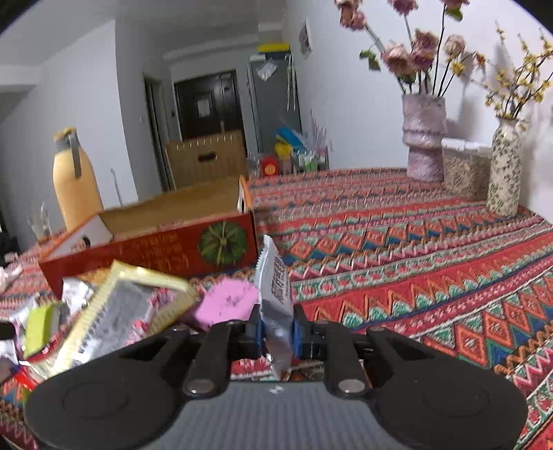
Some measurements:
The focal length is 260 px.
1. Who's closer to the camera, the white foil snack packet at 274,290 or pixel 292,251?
the white foil snack packet at 274,290
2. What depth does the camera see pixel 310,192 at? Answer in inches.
around 22.0in
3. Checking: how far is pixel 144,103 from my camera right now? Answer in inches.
around 106.5in
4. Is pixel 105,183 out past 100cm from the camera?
yes
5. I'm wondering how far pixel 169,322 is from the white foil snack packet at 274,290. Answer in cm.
around 12.4cm
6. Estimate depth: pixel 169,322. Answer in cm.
around 19.1cm
